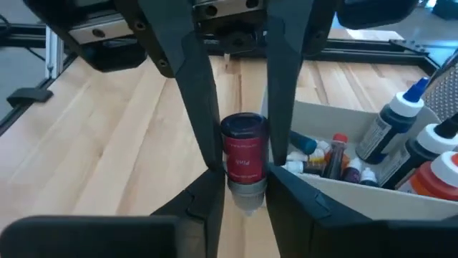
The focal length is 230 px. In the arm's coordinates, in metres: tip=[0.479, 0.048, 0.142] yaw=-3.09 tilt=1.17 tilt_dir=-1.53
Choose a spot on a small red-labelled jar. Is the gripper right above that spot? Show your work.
Small red-labelled jar: at (244, 125)
Spot straight below the gripper: (249, 169)
Error right in the picture ≈ -0.005 m
Error up in the picture ≈ -0.002 m
Picture right, in the arm's axes = (cos(yaw), sin(yaw)) = (cos(-3.09), sin(-3.09)) = (-0.999, -0.052)
Picture up, in the arm's axes = (-sin(yaw), cos(yaw)) = (0.052, -0.999)
Move = error right × picture right + error up × picture up = -0.005 × (-0.999, -0.052) + (-0.002) × (0.052, -0.999) = (0.005, 0.002) m
Goal = tip + move = (0.479, 0.048) + (0.005, 0.002) = (0.484, 0.050) m
Distance to move = √(0.005² + 0.002²) = 0.005 m
Lined up (within 0.02 m)? 0.005 < 0.02, so yes
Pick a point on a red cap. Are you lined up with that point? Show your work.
Red cap: at (339, 137)
Spot straight below the gripper: (249, 169)
Error right in the picture ≈ 0.132 m
Error up in the picture ≈ 0.136 m
Picture right, in the arm's axes = (cos(yaw), sin(yaw)) = (cos(-3.09), sin(-3.09)) = (-0.999, -0.052)
Picture up, in the arm's axes = (-sin(yaw), cos(yaw)) = (0.052, -0.999)
Move = error right × picture right + error up × picture up = 0.132 × (-0.999, -0.052) + 0.136 × (0.052, -0.999) = (-0.125, -0.143) m
Goal = tip + move = (0.479, 0.048) + (-0.125, -0.143) = (0.354, -0.095) m
Distance to move = √((-0.125)² + (-0.143)²) = 0.190 m
Lined up (within 0.02 m)? 0.190 ≥ 0.02, so no
